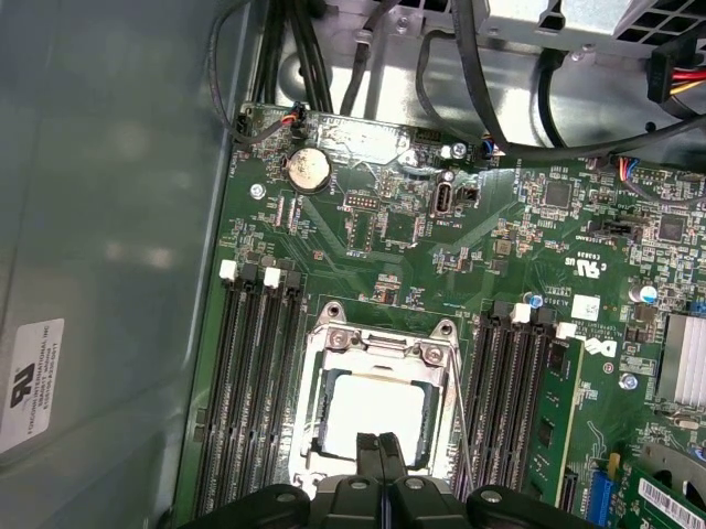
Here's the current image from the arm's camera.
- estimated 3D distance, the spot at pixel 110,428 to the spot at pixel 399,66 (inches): 8
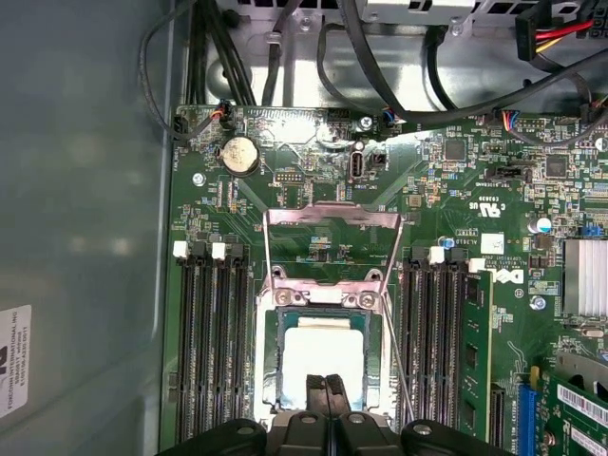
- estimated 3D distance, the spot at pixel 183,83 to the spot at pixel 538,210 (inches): 9
